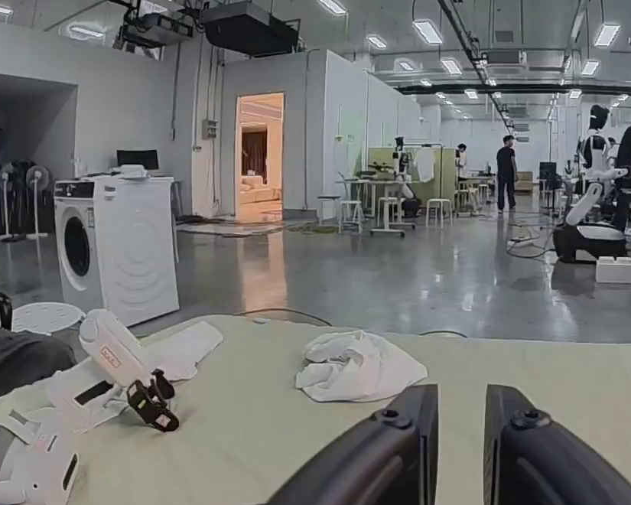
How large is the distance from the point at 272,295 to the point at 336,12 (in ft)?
18.575

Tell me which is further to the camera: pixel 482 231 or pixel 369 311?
pixel 482 231

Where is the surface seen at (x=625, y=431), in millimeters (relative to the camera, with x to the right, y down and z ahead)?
(424, 281, 485)

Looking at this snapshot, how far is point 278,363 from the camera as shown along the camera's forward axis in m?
0.906

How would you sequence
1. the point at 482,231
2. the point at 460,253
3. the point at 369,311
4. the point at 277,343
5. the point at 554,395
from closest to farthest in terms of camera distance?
the point at 554,395 < the point at 277,343 < the point at 369,311 < the point at 460,253 < the point at 482,231

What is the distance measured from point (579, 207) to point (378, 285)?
2013 millimetres

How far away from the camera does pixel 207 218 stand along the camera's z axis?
732.7cm

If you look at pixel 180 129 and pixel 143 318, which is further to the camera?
pixel 180 129

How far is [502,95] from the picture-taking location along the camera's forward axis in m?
6.320

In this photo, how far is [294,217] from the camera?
7.283m

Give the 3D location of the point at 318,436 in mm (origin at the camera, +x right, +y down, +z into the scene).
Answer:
(-9, 273, 626)

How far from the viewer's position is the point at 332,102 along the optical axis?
22.282 feet

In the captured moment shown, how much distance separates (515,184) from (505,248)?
2254 millimetres

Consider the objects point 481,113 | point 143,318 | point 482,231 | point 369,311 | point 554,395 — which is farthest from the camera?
point 481,113

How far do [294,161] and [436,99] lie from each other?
2.610 m

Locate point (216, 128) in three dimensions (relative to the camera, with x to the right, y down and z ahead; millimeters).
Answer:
(-1834, -2112, 7522)

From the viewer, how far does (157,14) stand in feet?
20.645

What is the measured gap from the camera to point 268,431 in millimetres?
646

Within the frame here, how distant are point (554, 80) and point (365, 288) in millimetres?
5483

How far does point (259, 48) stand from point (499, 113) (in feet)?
13.895

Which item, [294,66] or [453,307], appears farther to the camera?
[294,66]

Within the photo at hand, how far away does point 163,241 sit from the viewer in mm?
2601

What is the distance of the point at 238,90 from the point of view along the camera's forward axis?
7344mm
